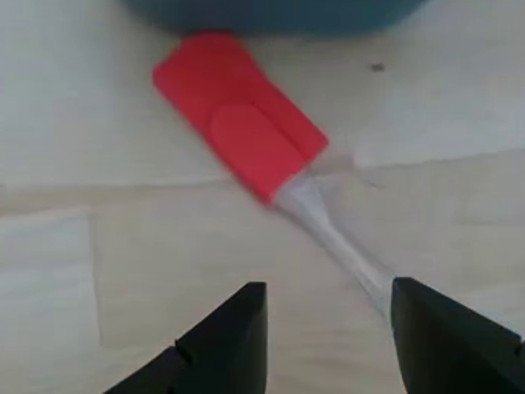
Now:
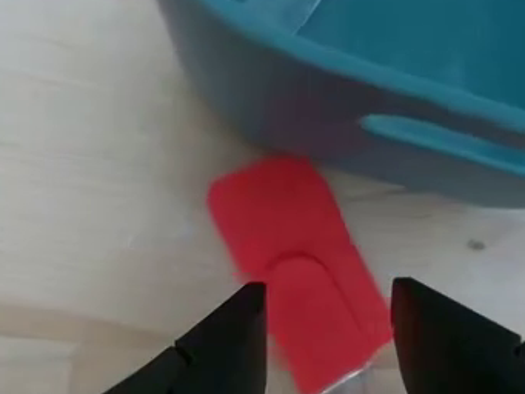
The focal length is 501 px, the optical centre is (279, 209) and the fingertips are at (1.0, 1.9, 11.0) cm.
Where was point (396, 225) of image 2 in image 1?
[307, 66]
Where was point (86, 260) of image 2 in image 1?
[77, 145]
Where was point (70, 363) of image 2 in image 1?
[86, 221]
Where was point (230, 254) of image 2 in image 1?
[179, 113]
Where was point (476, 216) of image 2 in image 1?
[372, 45]
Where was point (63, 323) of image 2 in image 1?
[71, 194]
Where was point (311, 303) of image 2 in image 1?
[249, 131]
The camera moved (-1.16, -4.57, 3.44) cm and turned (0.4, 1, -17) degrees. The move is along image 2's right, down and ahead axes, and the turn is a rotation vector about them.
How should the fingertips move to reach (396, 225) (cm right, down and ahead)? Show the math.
In image 1: (307, 66)
Lens distortion: small
With the camera's turn undone = (307, 66) rotated by (-0.4, -1, 17) degrees = (338, 83)
Disparity in y = 83 - 225 = -142 px
Pixels from centre = 83 - 209 = -126 px
Depth = (focal length * move down - pixels from centre * move ahead) / disparity = (501 * (-4.57) - (-126) * 3.44) / (-142) = (-2289.57 - (-433.44)) / (-142) = -1856.13 / (-142) = 13.1 cm
Right of the camera = (x - centre x) * depth / focal length = (396 - 279) * 13.1 / 501 = 3.1 cm
Down from the camera = (y - centre y) * depth / focal length = (225 - 209) * 13.1 / 501 = 0.4 cm
From the fingertips = (right, down, depth) - fingertips = (3.1, 0.4, 13.1) - (1.0, 1.9, 11.0) = (2.1, -1.5, 2.1) cm
Between the fingers? no
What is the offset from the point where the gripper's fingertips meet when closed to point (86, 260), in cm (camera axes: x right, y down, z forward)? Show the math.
In image 1: (77, 145)
Lens distortion: small
With the camera's turn undone = (77, 145) rotated by (-0.4, -1, 17) degrees = (94, 90)
Disparity in y = 90 - 260 = -170 px
Pixels from centre = 90 - 209 = -119 px
Depth = (focal length * move down - pixels from centre * move ahead) / disparity = (501 * (-4.57) - (-119) * 3.44) / (-170) = (-2289.57 - (-409.36)) / (-170) = -1880.21 / (-170) = 11.1 cm
Right of the camera = (x - centre x) * depth / focal length = (86 - 279) * 11.1 / 501 = -4.3 cm
Down from the camera = (y - centre y) * depth / focal length = (260 - 209) * 11.1 / 501 = 1.1 cm
From the fingertips = (right, down, depth) - fingertips = (-4.3, 1.1, 11.1) - (1.0, 1.9, 11.0) = (-5.3, -0.8, 0.1) cm
Between the fingers? no
